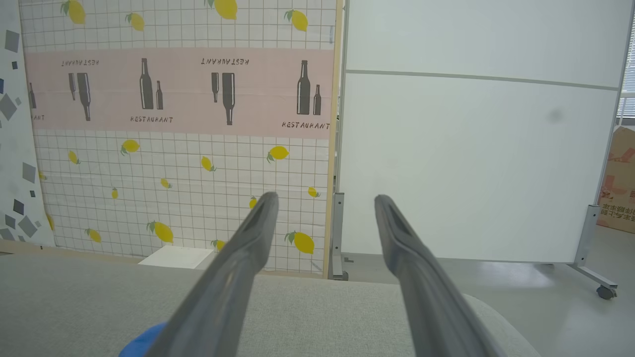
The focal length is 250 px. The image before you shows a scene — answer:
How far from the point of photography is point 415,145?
1.069 metres

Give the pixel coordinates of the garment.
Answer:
[144,342]

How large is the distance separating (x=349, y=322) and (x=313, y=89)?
734mm

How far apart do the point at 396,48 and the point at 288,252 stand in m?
0.942

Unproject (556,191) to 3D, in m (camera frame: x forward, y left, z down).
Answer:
(1.078, -1.077, 0.069)

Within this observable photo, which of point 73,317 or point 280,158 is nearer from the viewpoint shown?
point 73,317

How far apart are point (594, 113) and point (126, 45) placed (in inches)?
75.58

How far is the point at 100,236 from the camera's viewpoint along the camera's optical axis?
1.041 metres

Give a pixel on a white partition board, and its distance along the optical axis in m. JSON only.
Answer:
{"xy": [471, 163], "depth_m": 1.072}

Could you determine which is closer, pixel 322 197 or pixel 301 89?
pixel 301 89

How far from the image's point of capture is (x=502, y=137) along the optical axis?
104.8 centimetres

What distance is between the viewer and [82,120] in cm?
94.2

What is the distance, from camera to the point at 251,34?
85.0 centimetres

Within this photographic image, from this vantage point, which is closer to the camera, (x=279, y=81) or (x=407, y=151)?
(x=279, y=81)

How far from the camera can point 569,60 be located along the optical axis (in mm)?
979

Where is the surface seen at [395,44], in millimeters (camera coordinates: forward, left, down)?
(1004, -318, -542)

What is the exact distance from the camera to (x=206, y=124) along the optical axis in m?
0.916

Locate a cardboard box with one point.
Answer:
(620,183)

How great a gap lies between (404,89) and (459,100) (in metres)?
0.239

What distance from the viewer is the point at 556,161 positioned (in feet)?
3.460
